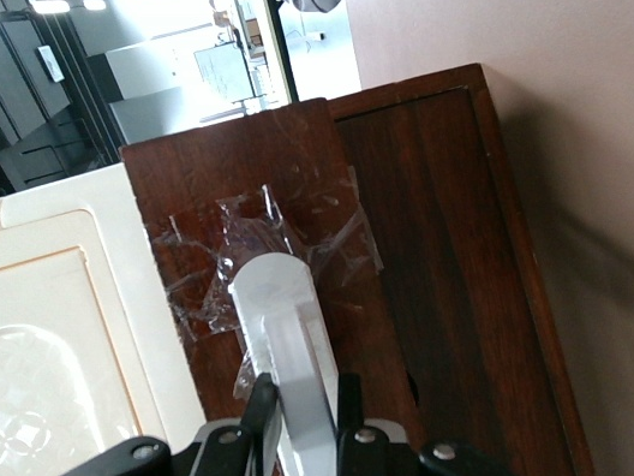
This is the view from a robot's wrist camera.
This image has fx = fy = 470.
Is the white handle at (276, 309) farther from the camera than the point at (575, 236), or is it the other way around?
point at (575, 236)
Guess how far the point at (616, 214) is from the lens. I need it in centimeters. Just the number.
20.9
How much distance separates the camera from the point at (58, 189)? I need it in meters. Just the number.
0.256
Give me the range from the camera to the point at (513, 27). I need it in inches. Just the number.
9.5
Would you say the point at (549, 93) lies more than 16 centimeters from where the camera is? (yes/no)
Yes
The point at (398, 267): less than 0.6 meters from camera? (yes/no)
Yes
